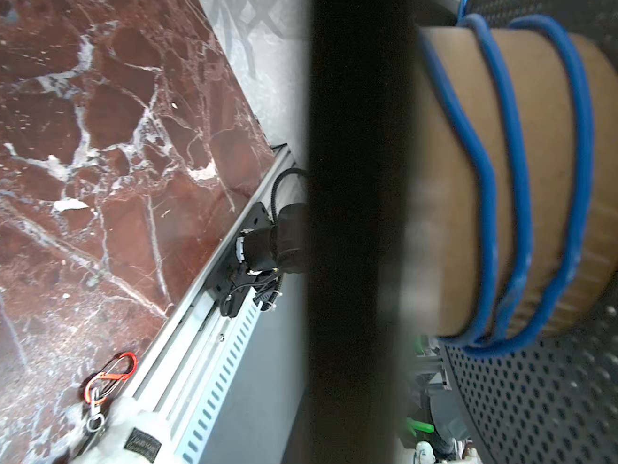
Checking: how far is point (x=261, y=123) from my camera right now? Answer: 74cm
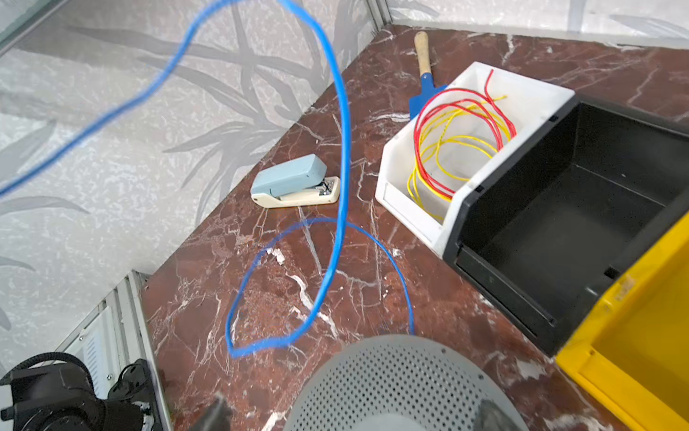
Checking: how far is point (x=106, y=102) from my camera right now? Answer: 52cm
